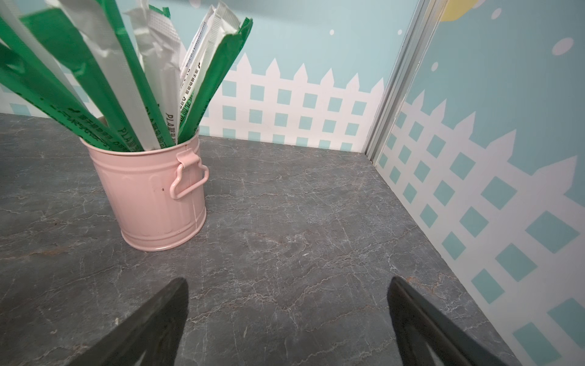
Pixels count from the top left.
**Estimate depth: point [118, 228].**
I'd estimate 0.237 m.

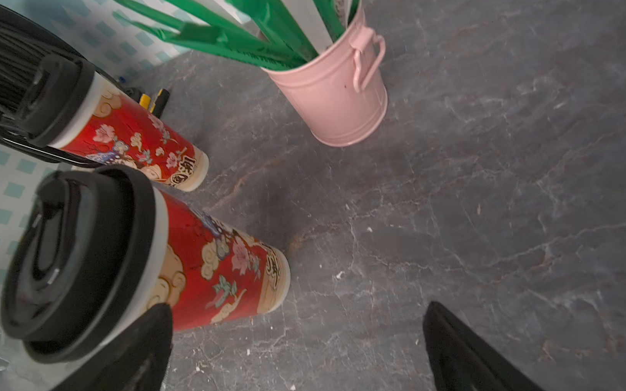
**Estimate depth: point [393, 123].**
I'd estimate 0.264 m.

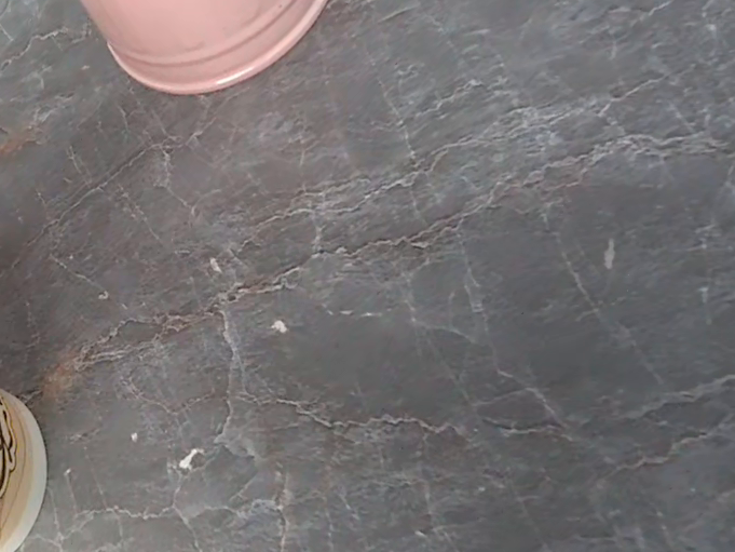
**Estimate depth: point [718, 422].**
I'd estimate 0.209 m.

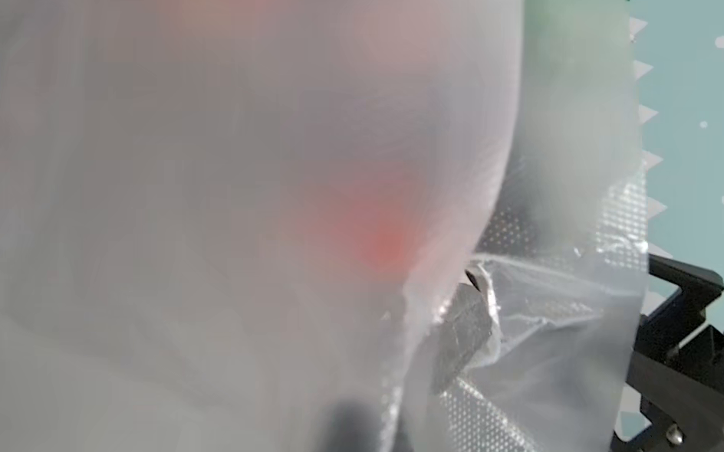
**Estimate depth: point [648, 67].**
I'd estimate 0.694 m.

